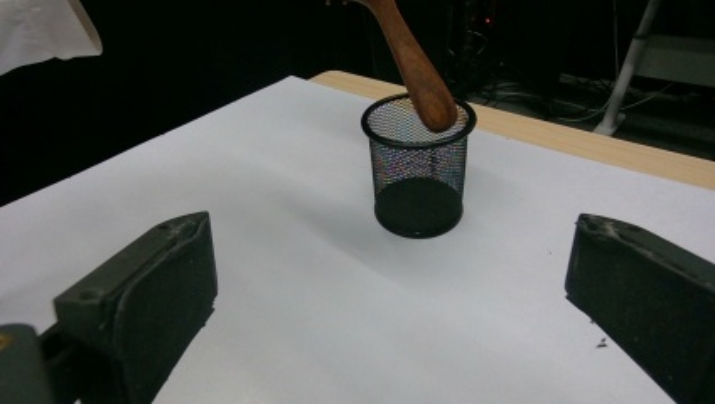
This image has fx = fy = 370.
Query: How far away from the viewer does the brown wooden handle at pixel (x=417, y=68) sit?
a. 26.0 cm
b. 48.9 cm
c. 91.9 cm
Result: a.
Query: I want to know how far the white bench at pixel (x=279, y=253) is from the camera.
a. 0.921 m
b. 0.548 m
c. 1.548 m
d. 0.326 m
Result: d.
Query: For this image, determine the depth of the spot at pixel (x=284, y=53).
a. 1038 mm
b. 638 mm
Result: a.
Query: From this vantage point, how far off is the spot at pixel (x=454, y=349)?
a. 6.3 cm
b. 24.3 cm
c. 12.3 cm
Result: b.
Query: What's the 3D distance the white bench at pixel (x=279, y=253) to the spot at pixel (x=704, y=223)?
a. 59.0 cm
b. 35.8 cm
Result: b.
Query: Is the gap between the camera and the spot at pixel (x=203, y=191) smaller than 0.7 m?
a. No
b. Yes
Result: b.
